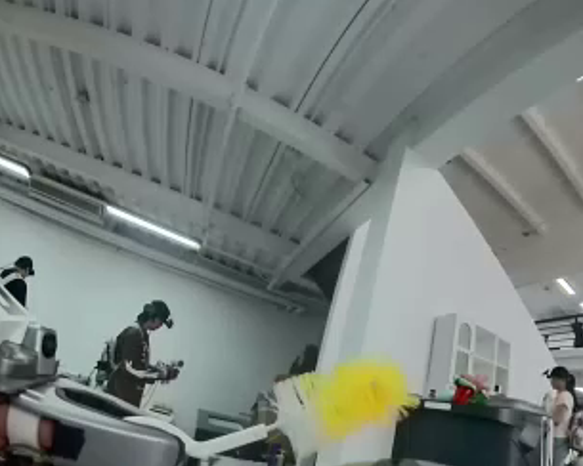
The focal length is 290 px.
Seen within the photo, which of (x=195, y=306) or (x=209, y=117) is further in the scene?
(x=195, y=306)

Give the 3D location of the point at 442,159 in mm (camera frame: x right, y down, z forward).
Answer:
(831, -470, 1557)

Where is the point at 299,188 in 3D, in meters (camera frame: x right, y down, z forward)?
(0.063, -0.407, 2.764)

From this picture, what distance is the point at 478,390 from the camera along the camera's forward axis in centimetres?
76.3

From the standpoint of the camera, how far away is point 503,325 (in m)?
2.48

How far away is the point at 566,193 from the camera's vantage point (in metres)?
4.06

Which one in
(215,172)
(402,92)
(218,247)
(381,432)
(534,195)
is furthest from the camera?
(534,195)

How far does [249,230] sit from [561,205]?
19.190ft

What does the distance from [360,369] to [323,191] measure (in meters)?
2.54

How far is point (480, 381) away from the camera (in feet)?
2.55

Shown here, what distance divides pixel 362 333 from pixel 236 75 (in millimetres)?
1690

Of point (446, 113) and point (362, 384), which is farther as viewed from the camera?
point (446, 113)

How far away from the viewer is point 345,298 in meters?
2.20

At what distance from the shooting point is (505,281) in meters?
2.83

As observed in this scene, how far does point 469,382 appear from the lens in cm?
78.0

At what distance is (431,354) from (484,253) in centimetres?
154.3

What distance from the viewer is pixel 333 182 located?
8.272ft

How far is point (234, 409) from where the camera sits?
3622 mm

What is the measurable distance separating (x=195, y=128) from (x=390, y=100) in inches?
63.04

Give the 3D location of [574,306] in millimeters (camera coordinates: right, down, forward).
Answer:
(5847, 1206, 4012)

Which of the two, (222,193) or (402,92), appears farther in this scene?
(222,193)

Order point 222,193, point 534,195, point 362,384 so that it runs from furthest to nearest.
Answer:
point 534,195, point 222,193, point 362,384

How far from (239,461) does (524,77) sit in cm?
237.3
